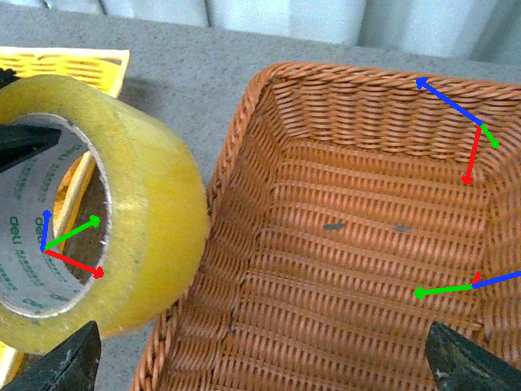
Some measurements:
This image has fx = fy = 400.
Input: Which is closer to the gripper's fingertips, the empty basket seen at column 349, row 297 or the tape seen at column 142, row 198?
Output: tape
